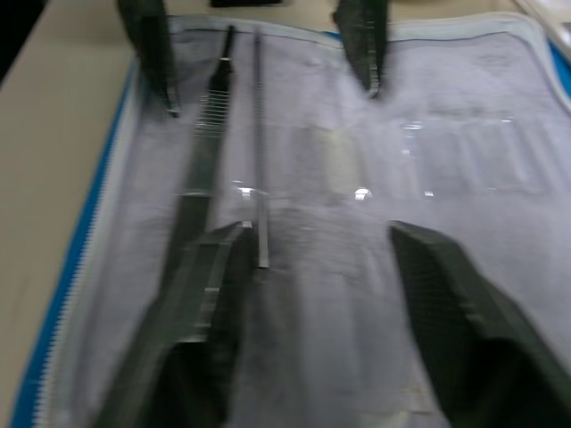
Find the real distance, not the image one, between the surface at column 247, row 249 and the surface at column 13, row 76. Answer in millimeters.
approximately 122 millimeters

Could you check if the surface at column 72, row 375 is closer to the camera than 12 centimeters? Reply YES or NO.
YES

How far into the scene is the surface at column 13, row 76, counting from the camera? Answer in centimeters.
approximately 13.4 centimeters

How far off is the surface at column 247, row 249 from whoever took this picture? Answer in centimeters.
approximately 9.1 centimeters

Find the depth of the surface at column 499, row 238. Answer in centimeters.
approximately 11.7 centimeters

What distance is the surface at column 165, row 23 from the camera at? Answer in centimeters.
approximately 12.1 centimeters

